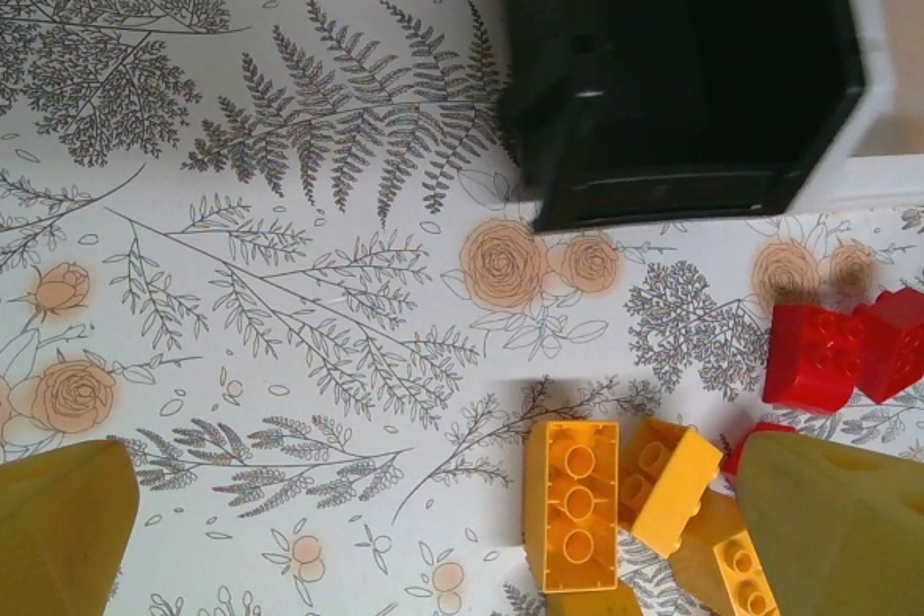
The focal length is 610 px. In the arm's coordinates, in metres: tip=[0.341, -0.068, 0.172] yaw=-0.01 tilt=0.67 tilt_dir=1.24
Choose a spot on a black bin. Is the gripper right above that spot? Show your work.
Black bin: pixel (689, 36)
Where the gripper would land: (339, 395)
Offset right in the image ≈ 0.169 m
Offset up in the image ≈ 0.169 m
Image right, in the arm's axes = (cos(yaw), sin(yaw)) = (cos(-0.01), sin(-0.01)) = (1.000, -0.010)
Image up, in the arm's axes = (-sin(yaw), cos(yaw)) = (0.010, 1.000)
Move = offset right × image right + offset up × image up = 0.169 × (1.000, -0.010) + 0.169 × (0.010, 1.000) = (0.171, 0.167) m
New position = tip + move = (0.341, -0.068) + (0.171, 0.167) = (0.512, 0.099) m
Length of the move = √(0.171² + 0.167²) = 0.239 m
Lined up (within 0.02 m)? 0.239 ≥ 0.02, so no
